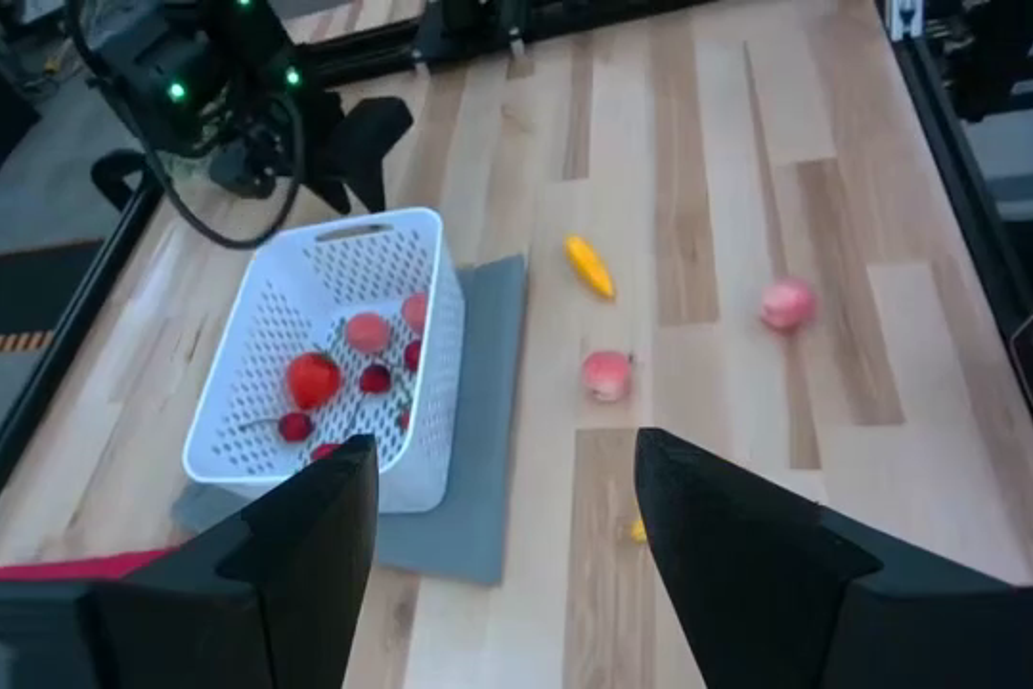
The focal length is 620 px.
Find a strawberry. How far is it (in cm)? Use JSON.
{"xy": [314, 374], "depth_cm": 44.3}
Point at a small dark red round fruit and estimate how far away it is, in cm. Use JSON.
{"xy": [373, 379], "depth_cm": 43.9}
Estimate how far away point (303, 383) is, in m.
0.444
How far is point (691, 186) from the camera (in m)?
0.469
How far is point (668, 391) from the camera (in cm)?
38.6
